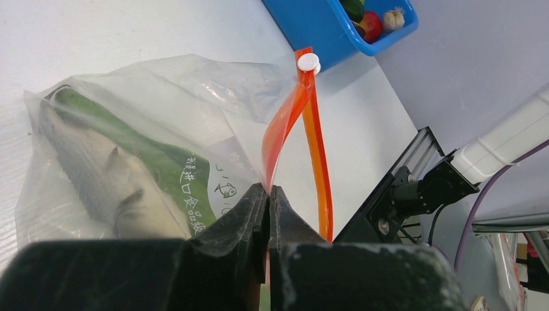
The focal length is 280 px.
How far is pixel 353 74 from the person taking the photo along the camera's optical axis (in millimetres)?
617

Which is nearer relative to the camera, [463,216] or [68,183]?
[68,183]

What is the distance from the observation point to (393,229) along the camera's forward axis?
1.718ft

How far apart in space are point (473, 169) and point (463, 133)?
341 millimetres

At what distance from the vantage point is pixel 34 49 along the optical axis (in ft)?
0.904

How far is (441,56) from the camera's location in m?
0.669

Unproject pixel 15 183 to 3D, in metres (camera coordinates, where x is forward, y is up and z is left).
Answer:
(0.237, -0.021, 0.224)

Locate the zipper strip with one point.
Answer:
[285,129]

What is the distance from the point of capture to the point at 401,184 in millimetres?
552

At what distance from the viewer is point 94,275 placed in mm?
32

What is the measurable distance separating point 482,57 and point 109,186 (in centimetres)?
76.1

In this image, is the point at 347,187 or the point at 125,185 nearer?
the point at 125,185

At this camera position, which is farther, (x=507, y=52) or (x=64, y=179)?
(x=507, y=52)

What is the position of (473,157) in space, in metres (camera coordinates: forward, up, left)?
(0.434, 0.002, -0.305)

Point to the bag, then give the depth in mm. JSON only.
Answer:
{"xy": [162, 110], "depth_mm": 331}

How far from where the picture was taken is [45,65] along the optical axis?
0.277 metres

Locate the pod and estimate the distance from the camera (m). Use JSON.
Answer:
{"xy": [155, 155], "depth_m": 0.283}

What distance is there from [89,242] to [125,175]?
0.263 meters

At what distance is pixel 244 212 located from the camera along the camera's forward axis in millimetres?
105

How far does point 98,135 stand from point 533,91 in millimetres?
809
